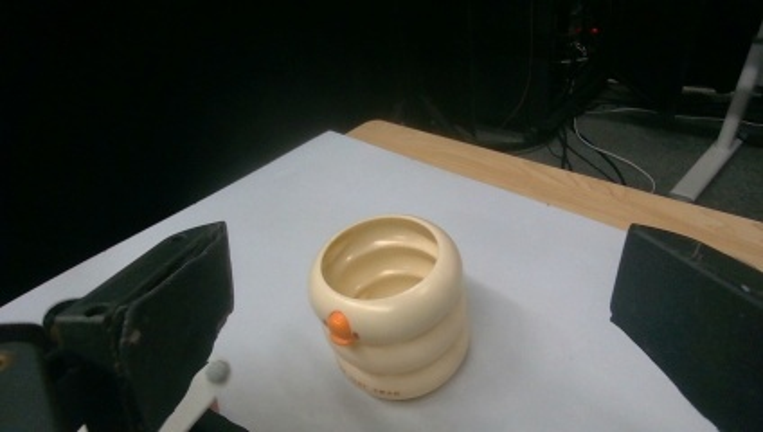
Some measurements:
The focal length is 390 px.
- the upright cup vs the wooden strip closest: The upright cup
- the upright cup est. width: 8.8 cm
- physical length of the upright cup: 12.7 cm
